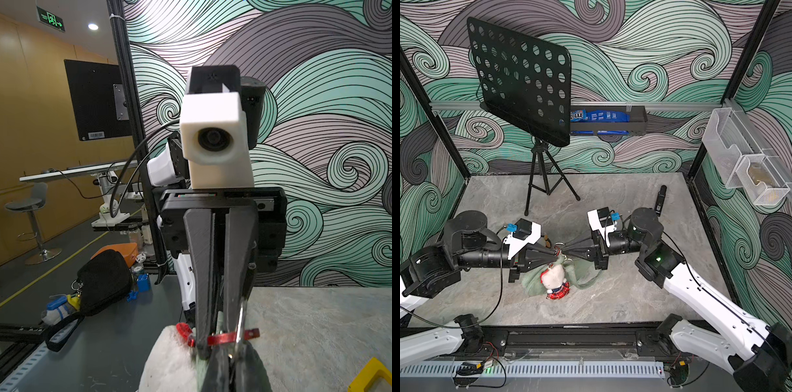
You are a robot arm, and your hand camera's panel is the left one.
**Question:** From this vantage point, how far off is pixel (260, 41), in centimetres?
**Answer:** Roughly 55.9 cm.

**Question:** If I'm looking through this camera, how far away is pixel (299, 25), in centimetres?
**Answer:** About 52.6 cm.

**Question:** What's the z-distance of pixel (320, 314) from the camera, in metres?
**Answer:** 0.568 m from the camera.

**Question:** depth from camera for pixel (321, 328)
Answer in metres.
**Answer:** Roughly 0.525 m.

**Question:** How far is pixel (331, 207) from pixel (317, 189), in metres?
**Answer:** approx 0.069 m

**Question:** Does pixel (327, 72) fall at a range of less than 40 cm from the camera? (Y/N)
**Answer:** N

